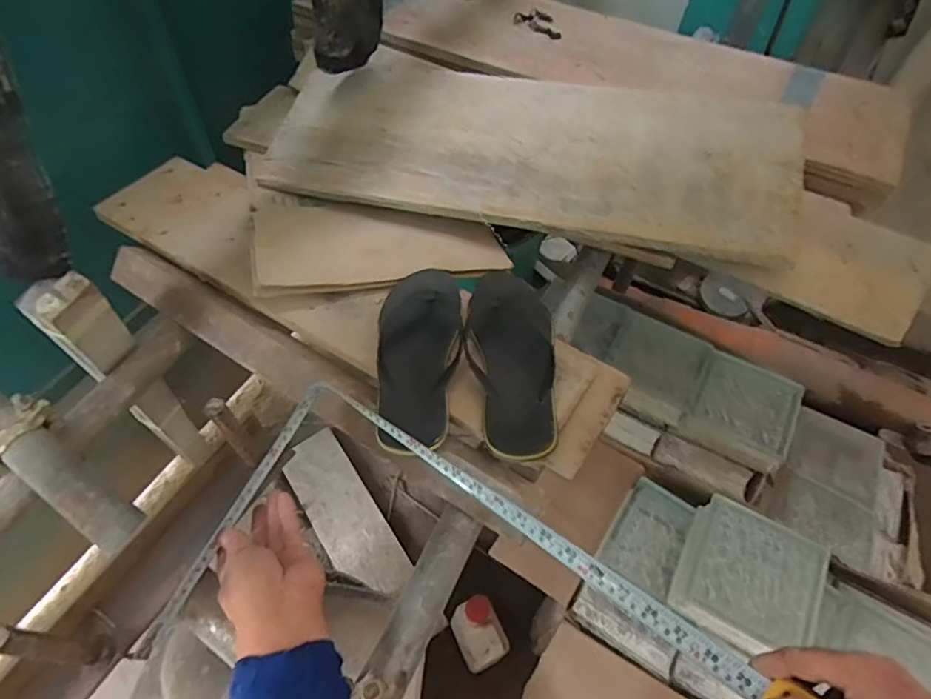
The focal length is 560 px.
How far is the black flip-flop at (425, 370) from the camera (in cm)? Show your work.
Edges: (434, 269), (418, 441)
Physical size: about 20.6 cm
Apparent size = sqrt((434 - 418)^2 + (441 - 269)^2) = 173 px
Depth = focal length * physical size / apparent size = 560 * 20.6 / 173 = 66.7 cm
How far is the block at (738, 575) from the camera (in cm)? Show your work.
Edges: (682, 548), (818, 617)
Physical size: about 24.4 cm
Apparent size = sqrt((818 - 682)^2 + (617 - 548)^2) = 153 px
Depth = focal length * physical size / apparent size = 560 * 24.4 / 153 = 89.3 cm
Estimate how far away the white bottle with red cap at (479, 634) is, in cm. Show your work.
Edges: (463, 602), (492, 666)
Physical size: about 15.3 cm
Apparent size = sqrt((492 - 463)^2 + (666 - 602)^2) = 70 px
Depth = focal length * physical size / apparent size = 560 * 15.3 / 70 = 122.4 cm
